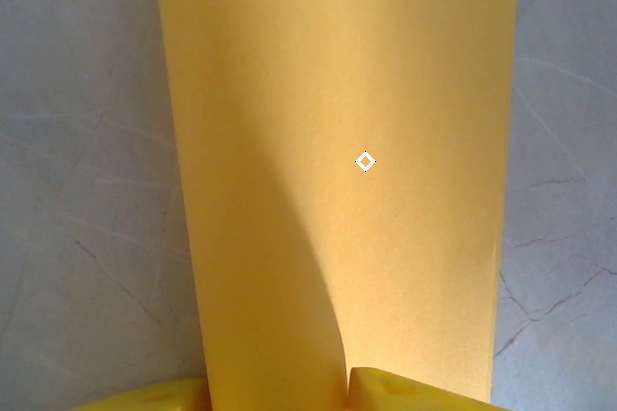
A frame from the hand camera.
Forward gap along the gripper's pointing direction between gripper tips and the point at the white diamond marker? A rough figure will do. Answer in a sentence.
The point at the white diamond marker is 19 millimetres ahead.
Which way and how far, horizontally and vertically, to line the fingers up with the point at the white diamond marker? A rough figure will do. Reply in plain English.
Needs 19 millimetres to the right and 45 millimetres up to point at the point at the white diamond marker.
